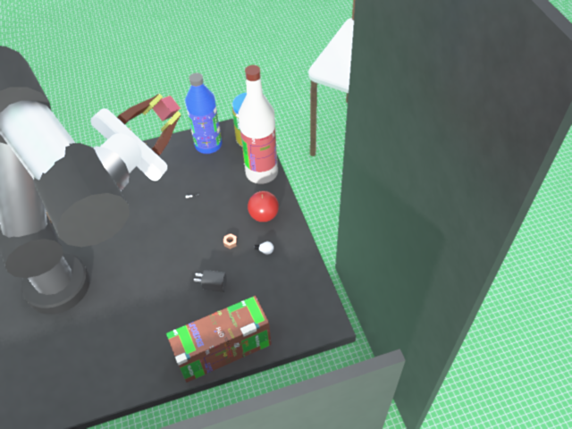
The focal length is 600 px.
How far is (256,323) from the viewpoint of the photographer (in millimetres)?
1062

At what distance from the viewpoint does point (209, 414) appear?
2.864ft

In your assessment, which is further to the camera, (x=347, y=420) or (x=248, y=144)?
(x=248, y=144)

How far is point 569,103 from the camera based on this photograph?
757mm

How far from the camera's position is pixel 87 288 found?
1211mm

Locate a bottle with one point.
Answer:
(257,130)

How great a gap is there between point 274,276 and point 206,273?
14.0 cm

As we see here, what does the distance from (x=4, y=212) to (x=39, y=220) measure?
6.0 cm

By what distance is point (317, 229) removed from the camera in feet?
7.908

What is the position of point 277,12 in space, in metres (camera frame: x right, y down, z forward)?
(-0.047, -1.112, 3.287)

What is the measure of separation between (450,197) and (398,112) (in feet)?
0.801

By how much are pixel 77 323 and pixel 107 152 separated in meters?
0.471

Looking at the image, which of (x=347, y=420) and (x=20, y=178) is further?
(x=347, y=420)

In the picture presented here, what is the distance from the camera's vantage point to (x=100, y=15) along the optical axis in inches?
130.56

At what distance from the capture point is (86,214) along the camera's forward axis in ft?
2.566

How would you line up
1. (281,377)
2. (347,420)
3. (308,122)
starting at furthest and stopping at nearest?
(308,122) → (281,377) → (347,420)

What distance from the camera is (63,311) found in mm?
1185

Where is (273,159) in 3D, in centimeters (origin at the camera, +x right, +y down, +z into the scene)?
(-2.9, -12.3, 133.1)

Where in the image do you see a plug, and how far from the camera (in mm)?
(213,281), 1182 mm
